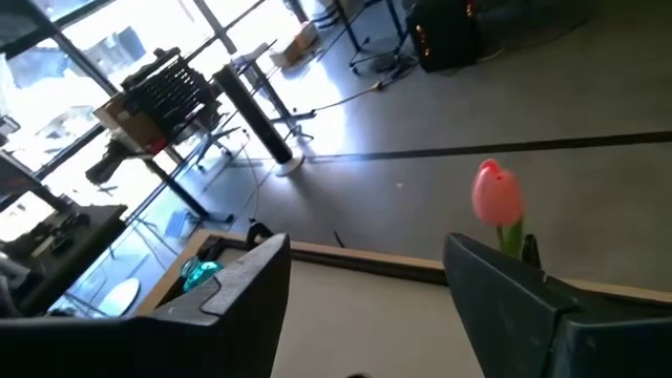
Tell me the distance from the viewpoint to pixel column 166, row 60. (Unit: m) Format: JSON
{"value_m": 2.19}
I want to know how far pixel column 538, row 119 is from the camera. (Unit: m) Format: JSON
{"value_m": 1.96}
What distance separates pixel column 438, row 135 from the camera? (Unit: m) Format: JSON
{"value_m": 2.27}
